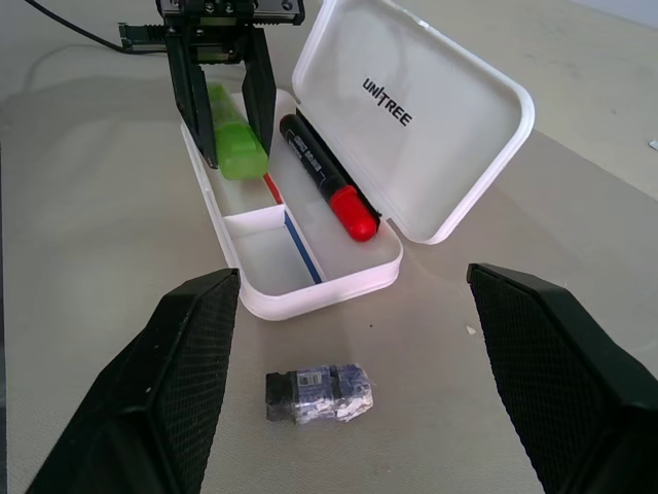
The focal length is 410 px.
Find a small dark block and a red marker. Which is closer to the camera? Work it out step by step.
Small dark block: at (314, 393), depth ~ 16.0 cm
Red marker: at (320, 175), depth ~ 25.3 cm
Depths: 16.0 < 25.3
Closer: small dark block
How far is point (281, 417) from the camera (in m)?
0.162
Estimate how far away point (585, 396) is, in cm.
6.0
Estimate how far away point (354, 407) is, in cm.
15.9
